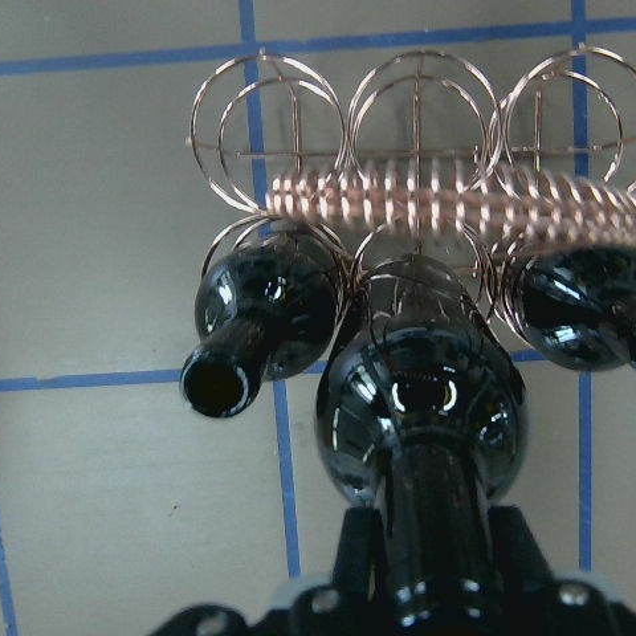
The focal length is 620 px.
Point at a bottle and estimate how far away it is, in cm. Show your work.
Position in the image: (590, 305)
Endpoints: (600, 368), (617, 246)
Size in pixels = sqrt((617 - 600)^2 + (368 - 246)^2) = 123 px
Real size ≈ 6.0 cm
Depth = focal length * real size / size in pixels = 620 * 6.0 / 123 = 30.2 cm
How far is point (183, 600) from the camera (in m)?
0.51
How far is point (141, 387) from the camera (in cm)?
48.3
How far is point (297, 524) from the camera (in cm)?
49.8
